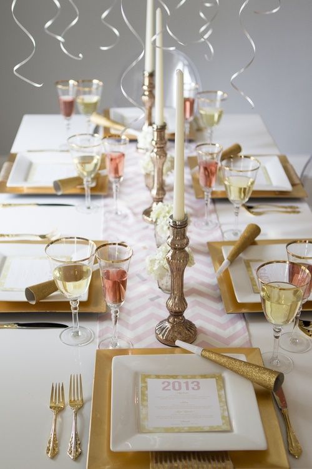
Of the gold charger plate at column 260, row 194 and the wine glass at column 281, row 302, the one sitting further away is the gold charger plate.
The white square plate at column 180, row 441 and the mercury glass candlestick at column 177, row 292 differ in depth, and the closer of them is the white square plate.
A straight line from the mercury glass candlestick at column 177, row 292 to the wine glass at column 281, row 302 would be 24 centimetres long.
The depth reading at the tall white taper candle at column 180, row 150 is 178 centimetres.
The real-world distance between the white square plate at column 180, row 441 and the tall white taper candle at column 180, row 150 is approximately 53 centimetres.
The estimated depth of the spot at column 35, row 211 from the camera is 250 centimetres.
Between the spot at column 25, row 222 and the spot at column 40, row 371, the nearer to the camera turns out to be the spot at column 40, row 371.
